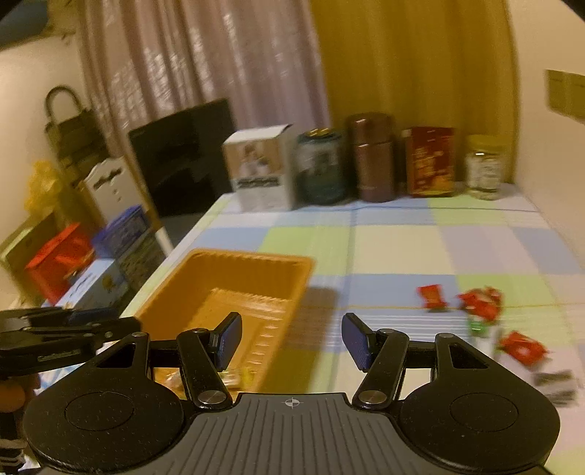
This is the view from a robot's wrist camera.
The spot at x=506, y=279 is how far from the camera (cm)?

It's roughly 33.2 cm from the lens.

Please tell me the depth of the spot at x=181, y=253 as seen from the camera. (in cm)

It's about 57.1 cm away.

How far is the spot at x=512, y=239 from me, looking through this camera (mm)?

Roughly 398 mm.

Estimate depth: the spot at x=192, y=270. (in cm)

Roughly 42.5 cm.

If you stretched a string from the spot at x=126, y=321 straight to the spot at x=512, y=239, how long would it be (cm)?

Close to 60.5 cm.

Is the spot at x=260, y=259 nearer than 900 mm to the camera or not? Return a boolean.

true

